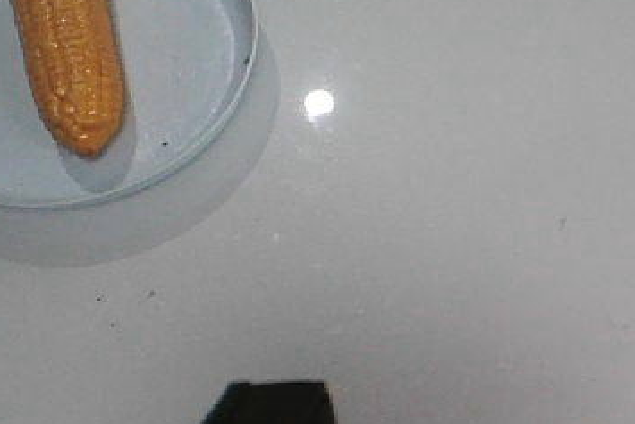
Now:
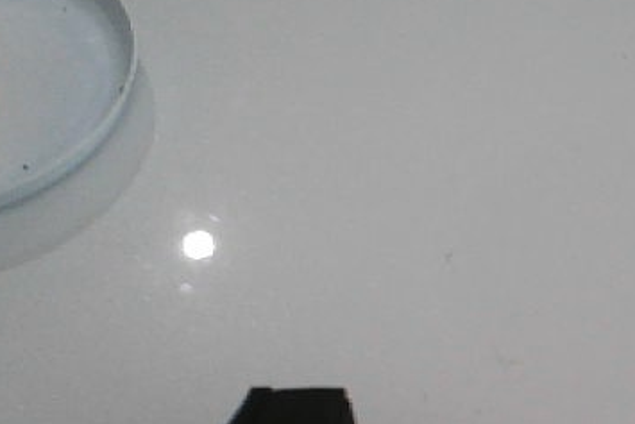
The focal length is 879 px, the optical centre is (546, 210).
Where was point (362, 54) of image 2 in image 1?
[469, 7]
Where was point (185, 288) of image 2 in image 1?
[316, 261]
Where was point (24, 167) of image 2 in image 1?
[164, 144]
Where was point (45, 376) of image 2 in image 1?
[201, 347]
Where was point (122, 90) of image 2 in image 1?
[245, 61]
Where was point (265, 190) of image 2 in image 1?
[383, 159]
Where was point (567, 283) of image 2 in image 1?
out of view
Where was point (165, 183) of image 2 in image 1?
[291, 154]
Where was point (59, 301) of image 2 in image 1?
[207, 275]
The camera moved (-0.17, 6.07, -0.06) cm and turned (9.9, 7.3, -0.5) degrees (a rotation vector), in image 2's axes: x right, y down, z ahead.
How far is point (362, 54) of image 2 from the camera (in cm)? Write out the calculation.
In image 1: (469, 7)
Lens distortion: small
With the camera's turn undone = (469, 7) rotated by (-9.9, -7.3, 0.5) degrees = (358, 159)
Disparity in y = 159 - 54 = 105 px
Pixels from centre = 159 - 210 = -51 px
Depth = (focal length * move down - pixels from centre * move ahead) / disparity = (879 * 6.07 - (-51) * (-0.06)) / 105 = (5335.53 - 3.06) / 105 = 5332.47 / 105 = 50.8 cm
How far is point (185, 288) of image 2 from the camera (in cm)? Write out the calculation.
In image 1: (316, 261)
Lens distortion: small
With the camera's turn undone = (316, 261) rotated by (-9.9, -7.3, 0.5) degrees = (182, 420)
Disparity in y = 420 - 288 = 132 px
Pixels from centre = 420 - 210 = 210 px
Depth = (focal length * move down - pixels from centre * move ahead) / disparity = (879 * 6.07 - 210 * (-0.06)) / 132 = (5335.53 - (-12.6)) / 132 = 5348.13 / 132 = 40.5 cm
